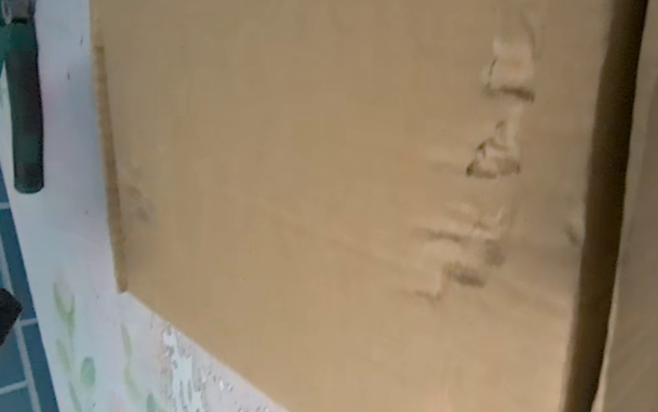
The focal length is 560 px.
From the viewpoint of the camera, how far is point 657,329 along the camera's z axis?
0.468ft

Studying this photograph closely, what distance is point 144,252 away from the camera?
0.323 meters

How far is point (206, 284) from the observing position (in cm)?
27.4

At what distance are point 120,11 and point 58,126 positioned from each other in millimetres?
308

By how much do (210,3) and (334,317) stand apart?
0.118m

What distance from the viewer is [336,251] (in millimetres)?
194

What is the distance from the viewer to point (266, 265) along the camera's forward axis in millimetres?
232

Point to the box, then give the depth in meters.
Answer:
[365, 205], 0.181 meters

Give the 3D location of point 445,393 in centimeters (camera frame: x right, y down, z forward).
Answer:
(3.4, 5.2, 16.2)

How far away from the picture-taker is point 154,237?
1.020 feet

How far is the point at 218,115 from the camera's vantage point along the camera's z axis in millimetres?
244

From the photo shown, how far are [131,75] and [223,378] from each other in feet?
0.636

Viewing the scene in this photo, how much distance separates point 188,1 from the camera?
9.82 inches

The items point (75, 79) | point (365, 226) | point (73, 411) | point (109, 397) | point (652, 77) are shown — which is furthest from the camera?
point (73, 411)

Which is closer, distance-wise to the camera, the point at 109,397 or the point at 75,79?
the point at 75,79

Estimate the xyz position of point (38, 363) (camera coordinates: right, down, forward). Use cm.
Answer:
(-31.4, 17.6, 79.3)

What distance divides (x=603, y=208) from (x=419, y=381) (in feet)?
0.258

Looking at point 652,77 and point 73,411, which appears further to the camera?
point 73,411
